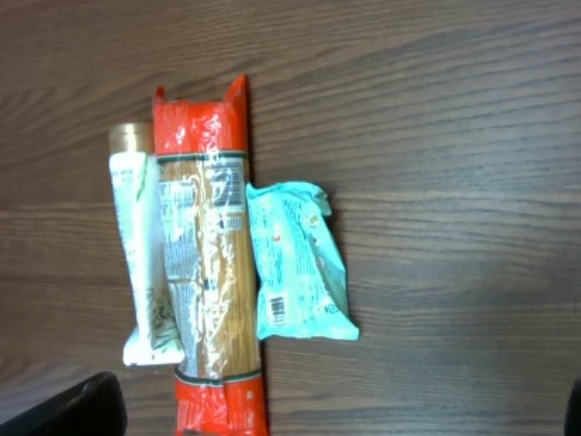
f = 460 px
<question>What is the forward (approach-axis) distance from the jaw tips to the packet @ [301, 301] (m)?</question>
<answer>0.229</answer>
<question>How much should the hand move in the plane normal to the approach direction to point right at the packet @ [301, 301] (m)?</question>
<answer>left by 0.034; down by 0.126</answer>
